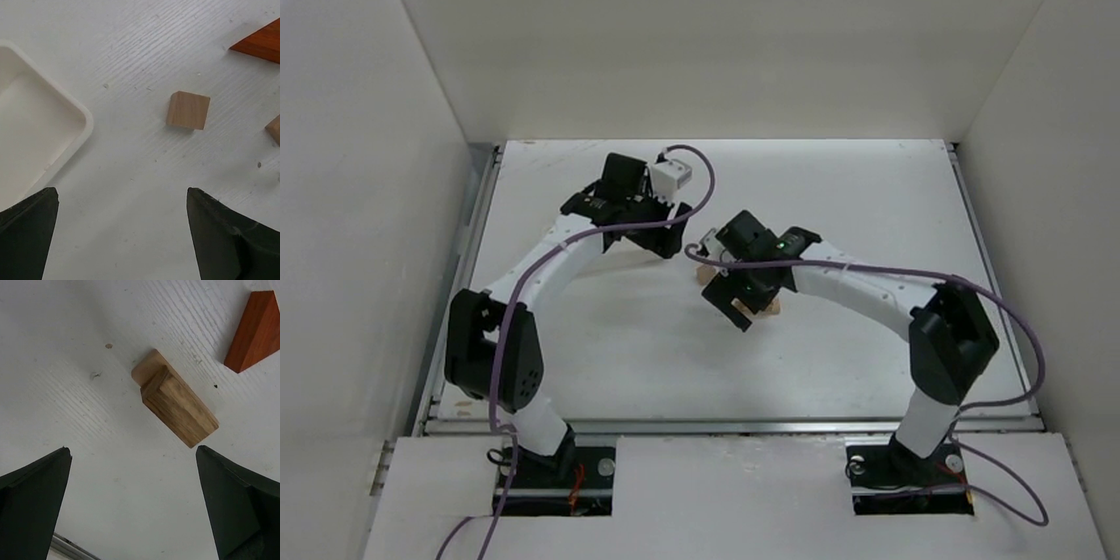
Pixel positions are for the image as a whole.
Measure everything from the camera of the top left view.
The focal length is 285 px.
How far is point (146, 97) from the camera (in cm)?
27.3
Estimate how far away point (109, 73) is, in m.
0.269
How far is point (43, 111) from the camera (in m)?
0.269
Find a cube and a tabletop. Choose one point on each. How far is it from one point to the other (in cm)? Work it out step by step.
Cube: pixel (188, 110), depth ≈ 24.9 cm
Tabletop: pixel (136, 28), depth ≈ 26.4 cm
Gap in the image plane ≈ 9.2 cm
Depth gap = 26.4 - 24.9 = 1.5 cm
Straight-line distance = √(gap in the image plane² + depth gap²) = √(9.2² + 1.5²) = 9.3 cm
